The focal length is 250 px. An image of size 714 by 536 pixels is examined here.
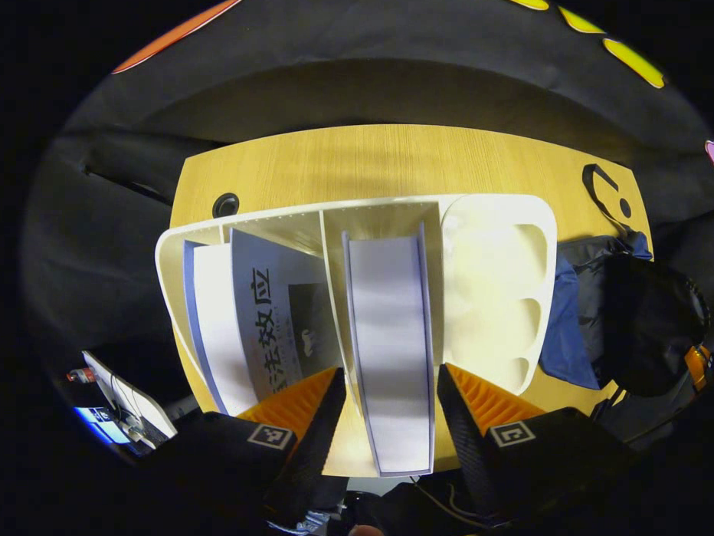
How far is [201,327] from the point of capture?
10.4 centimetres

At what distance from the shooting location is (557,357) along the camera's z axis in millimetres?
284

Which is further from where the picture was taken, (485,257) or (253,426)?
(485,257)

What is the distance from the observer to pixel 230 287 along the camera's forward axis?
103mm

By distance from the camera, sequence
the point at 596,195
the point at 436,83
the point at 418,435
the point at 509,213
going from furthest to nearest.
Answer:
the point at 596,195 → the point at 436,83 → the point at 509,213 → the point at 418,435

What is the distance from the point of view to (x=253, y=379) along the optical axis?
0.102m

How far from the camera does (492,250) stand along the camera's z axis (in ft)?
0.521

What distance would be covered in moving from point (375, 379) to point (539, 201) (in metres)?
0.178

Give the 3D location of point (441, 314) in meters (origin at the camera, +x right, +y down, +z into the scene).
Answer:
(0.060, 0.038, 0.165)

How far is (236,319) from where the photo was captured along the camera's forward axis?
0.336 feet

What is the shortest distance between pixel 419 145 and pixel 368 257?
333 millimetres

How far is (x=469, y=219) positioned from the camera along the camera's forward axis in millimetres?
148

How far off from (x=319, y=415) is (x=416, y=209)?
15.0cm

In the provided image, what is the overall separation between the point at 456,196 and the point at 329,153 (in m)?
0.279

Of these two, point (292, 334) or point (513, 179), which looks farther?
point (513, 179)

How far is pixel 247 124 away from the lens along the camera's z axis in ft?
1.042

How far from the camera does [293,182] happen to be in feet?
1.151

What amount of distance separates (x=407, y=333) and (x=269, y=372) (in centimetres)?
8.1

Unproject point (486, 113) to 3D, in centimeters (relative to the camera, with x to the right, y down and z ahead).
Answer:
(19.6, -28.8, 28.2)

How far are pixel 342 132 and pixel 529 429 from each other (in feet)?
1.460

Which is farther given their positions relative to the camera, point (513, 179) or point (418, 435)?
point (513, 179)

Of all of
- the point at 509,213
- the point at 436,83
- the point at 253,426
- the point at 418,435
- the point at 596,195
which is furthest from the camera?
the point at 596,195

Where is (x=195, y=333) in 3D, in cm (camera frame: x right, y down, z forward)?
(-8.4, 3.7, 10.2)
